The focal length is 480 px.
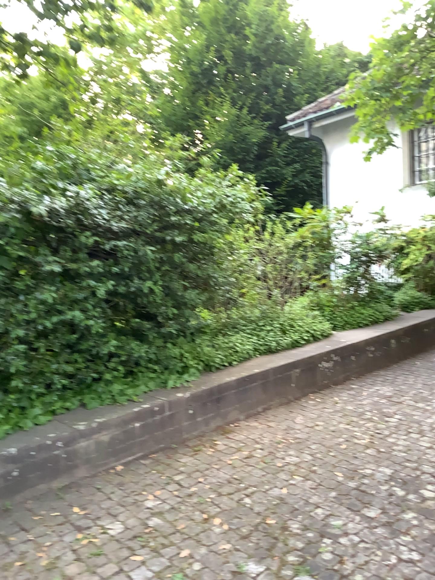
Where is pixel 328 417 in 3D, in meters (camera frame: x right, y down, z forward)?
(0.96, 1.12, 4.21)

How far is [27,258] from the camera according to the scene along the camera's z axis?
332cm

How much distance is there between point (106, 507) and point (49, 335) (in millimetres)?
1236

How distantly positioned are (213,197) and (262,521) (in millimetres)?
2398

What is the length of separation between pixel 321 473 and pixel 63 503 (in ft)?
5.34

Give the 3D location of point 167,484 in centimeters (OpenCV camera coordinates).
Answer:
(-32, 124, 306)

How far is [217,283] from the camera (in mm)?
4320

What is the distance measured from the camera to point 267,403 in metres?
4.48

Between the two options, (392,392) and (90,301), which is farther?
(392,392)

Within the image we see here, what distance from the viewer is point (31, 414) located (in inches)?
129

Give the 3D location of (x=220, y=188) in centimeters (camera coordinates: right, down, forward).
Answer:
(1, -81, 390)

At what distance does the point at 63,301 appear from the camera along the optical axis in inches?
136

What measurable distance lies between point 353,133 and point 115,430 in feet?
11.1

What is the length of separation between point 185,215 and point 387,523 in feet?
8.28

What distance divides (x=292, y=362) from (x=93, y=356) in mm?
1963

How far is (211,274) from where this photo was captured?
419 centimetres

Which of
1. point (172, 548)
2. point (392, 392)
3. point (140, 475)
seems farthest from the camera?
point (392, 392)

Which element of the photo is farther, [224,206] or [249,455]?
[224,206]

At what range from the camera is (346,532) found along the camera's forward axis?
8.23ft

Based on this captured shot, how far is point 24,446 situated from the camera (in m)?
2.97

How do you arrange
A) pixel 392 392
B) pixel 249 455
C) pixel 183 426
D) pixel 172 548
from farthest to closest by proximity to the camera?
pixel 392 392 > pixel 183 426 > pixel 249 455 > pixel 172 548

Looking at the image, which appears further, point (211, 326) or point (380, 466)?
point (211, 326)

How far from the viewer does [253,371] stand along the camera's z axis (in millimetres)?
4355
